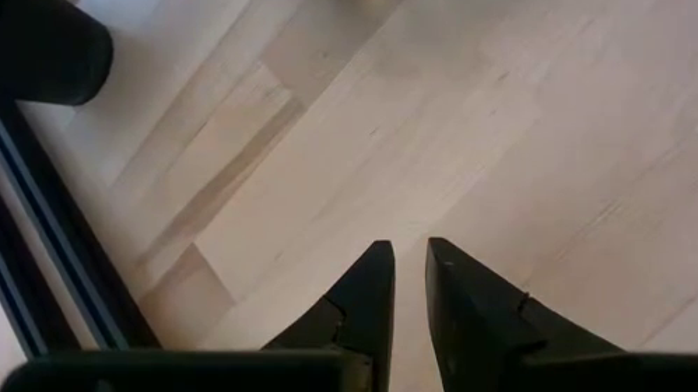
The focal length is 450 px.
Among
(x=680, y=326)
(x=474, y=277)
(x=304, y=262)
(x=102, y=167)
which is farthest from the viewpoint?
(x=102, y=167)

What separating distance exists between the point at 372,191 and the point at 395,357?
0.082m

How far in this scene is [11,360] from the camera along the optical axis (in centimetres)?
33.2

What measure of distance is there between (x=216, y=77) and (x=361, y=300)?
24.0 cm

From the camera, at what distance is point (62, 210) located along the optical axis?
30.9cm

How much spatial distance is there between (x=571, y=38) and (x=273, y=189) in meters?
0.168

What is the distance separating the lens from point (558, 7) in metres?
0.204

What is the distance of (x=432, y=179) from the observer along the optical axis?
0.221 metres

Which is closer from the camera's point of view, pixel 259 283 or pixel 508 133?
pixel 508 133

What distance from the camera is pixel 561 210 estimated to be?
0.197 metres

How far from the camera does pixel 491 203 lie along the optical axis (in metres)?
0.209

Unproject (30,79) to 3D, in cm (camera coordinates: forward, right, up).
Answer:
(27.6, -19.5, 7.1)

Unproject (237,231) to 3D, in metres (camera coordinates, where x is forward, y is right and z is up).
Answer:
(0.264, -0.065, -0.021)

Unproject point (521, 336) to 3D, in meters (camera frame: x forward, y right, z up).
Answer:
(0.062, 0.024, -0.019)

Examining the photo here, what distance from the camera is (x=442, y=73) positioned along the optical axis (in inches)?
8.77

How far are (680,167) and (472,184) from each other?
8.4 centimetres

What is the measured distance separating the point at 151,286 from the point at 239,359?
0.915 ft

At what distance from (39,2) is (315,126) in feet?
0.603

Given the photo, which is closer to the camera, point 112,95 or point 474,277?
point 474,277

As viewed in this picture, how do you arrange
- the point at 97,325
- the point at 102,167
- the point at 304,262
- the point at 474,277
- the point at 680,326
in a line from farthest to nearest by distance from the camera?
the point at 102,167
the point at 97,325
the point at 304,262
the point at 680,326
the point at 474,277

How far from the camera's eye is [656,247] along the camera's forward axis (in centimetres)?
18.2

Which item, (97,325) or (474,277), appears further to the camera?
(97,325)

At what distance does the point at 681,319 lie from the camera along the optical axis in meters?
0.176
